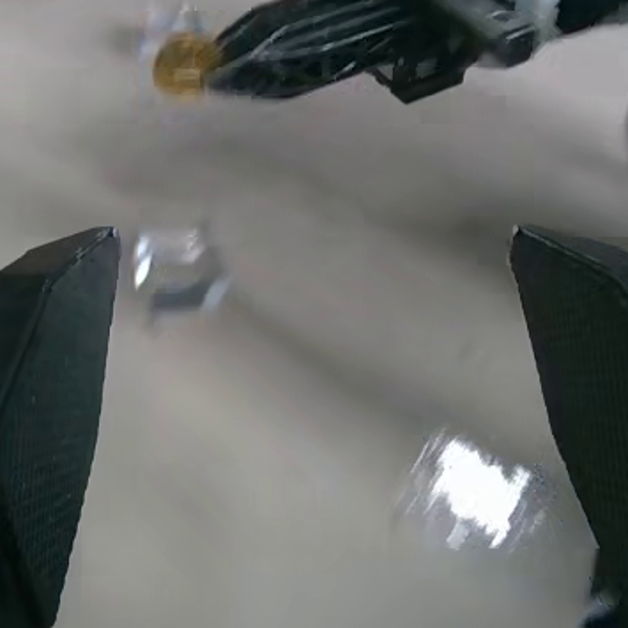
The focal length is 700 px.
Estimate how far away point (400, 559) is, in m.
0.219
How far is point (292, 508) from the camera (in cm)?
22.0
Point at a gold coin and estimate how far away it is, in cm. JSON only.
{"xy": [190, 57], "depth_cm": 24.6}
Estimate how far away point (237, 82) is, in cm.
24.2
